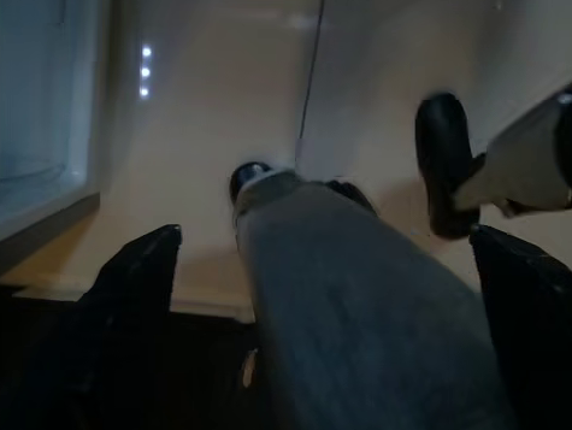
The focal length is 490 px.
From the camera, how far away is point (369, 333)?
0.119 meters

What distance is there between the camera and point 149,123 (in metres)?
0.598

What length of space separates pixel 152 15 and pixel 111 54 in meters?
0.067

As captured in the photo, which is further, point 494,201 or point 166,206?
point 166,206

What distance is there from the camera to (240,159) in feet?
2.049

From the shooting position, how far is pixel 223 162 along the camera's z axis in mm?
622

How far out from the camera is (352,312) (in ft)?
0.422

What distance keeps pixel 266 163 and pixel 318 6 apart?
0.204 metres

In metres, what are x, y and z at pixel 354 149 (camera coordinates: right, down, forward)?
(0.090, -0.086, 0.640)

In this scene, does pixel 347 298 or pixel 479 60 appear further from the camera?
pixel 479 60

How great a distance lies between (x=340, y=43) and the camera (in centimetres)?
60.8

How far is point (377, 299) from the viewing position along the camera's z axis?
128 millimetres

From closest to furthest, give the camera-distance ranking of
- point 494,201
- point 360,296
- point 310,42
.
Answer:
point 360,296 → point 494,201 → point 310,42

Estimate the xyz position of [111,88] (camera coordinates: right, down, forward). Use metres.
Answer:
(-0.206, -0.150, 0.580)

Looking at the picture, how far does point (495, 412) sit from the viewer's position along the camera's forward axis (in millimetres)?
93

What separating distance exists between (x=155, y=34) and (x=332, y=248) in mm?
501

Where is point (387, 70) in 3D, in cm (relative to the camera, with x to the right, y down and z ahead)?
(13.0, -18.7, 62.2)

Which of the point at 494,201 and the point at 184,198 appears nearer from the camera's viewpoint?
the point at 494,201

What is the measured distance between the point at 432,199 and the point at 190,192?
0.314 metres

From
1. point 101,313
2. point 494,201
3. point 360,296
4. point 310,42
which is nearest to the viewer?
point 101,313

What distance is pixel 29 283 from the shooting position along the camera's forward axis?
0.623m

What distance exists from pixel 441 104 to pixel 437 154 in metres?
0.069
